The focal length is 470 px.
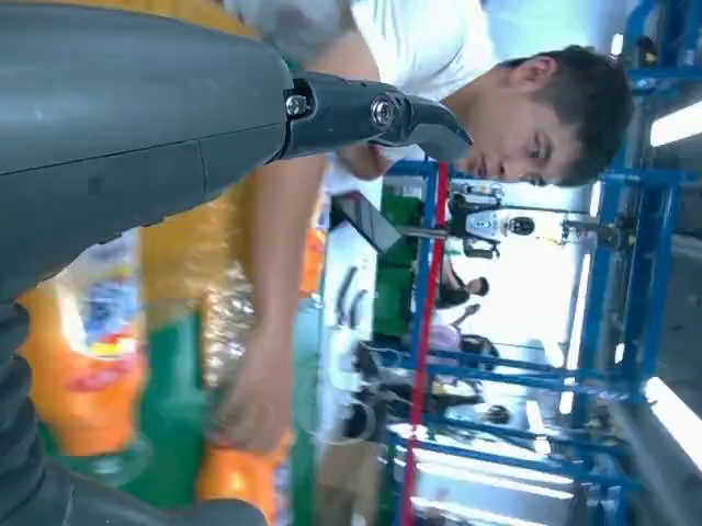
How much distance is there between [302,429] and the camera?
31.98 inches

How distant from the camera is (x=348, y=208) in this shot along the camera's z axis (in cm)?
91.6

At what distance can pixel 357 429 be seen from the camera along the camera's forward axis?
3.420ft

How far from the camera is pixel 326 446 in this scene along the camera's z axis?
947 millimetres

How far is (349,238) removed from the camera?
1019 mm

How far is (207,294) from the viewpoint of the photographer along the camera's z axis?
0.504 metres
